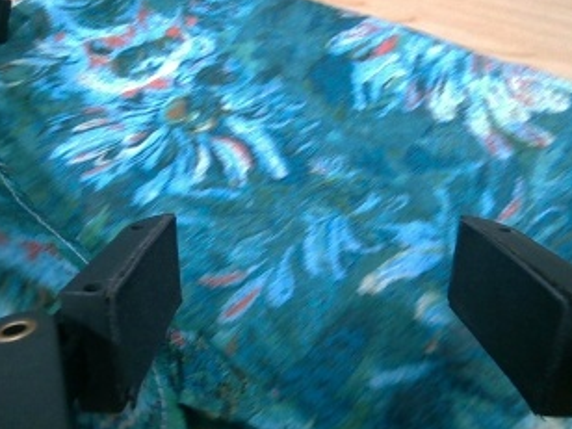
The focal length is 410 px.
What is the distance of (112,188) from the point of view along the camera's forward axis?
0.511 ft

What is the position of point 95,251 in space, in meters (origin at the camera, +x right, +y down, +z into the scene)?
(-0.067, 0.013, 0.140)

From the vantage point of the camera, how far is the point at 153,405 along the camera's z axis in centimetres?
11.1

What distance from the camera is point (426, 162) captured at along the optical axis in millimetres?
155

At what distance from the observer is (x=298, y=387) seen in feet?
0.378

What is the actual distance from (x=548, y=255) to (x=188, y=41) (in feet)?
0.640

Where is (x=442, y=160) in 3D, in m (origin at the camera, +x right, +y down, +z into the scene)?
(0.060, -0.021, 0.154)

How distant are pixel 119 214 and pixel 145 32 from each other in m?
0.122

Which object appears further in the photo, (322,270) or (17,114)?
(17,114)

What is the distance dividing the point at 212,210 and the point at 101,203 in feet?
0.146

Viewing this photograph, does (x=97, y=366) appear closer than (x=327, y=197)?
Yes

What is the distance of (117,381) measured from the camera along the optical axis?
0.225 ft

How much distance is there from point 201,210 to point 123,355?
3.20 inches

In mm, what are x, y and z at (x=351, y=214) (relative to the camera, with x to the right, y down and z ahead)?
(23, 0, 145)

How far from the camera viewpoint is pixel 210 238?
140mm

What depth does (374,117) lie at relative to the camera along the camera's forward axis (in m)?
0.168

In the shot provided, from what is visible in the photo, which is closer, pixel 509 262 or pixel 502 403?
pixel 509 262

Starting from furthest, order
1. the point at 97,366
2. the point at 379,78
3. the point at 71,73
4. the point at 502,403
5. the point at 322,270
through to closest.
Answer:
1. the point at 71,73
2. the point at 379,78
3. the point at 322,270
4. the point at 502,403
5. the point at 97,366

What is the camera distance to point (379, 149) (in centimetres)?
16.0

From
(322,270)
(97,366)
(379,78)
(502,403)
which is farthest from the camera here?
(379,78)

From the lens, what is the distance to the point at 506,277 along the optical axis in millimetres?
79

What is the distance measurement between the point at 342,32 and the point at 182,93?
0.081m

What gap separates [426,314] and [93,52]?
0.204 metres
